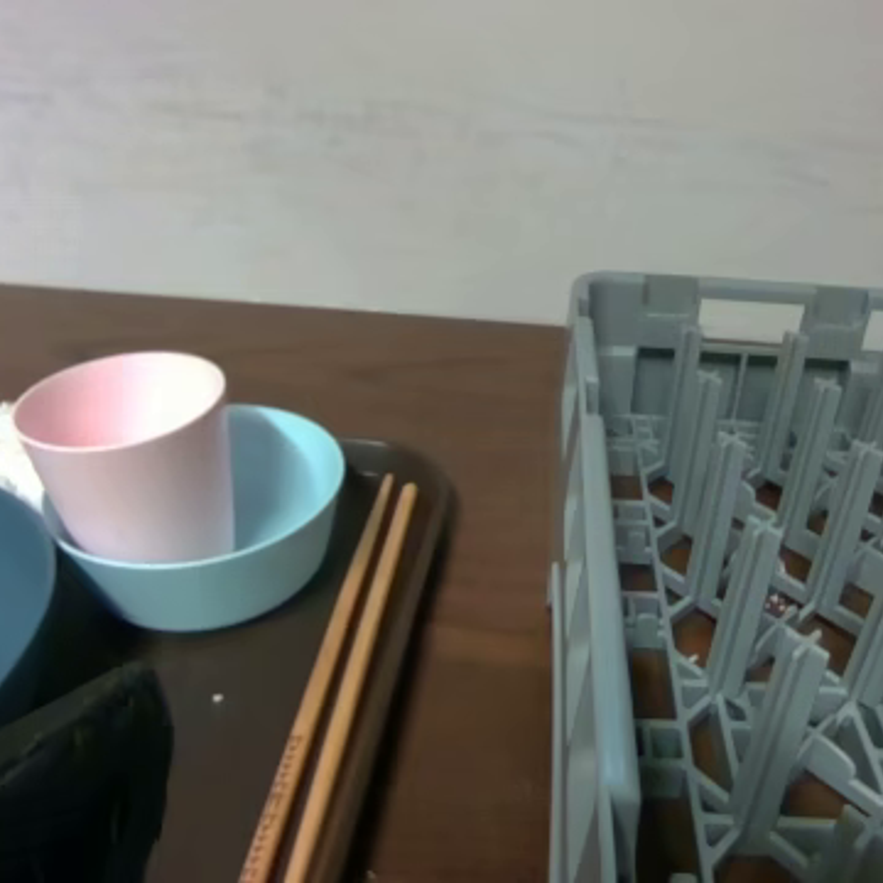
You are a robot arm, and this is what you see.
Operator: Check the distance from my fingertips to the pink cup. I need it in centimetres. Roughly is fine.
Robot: That's about 29 centimeters.
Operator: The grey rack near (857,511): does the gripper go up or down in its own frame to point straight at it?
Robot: For pointing at the grey rack near (857,511), the required vertical shift in the gripper frame is down.
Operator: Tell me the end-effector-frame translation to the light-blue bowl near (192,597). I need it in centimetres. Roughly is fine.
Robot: Measured from the fingertips in the gripper's own frame, the light-blue bowl near (192,597) lies 14 centimeters to the left, 11 centimeters down and 18 centimeters forward.
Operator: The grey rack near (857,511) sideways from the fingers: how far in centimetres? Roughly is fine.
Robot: Around 12 centimeters to the right.
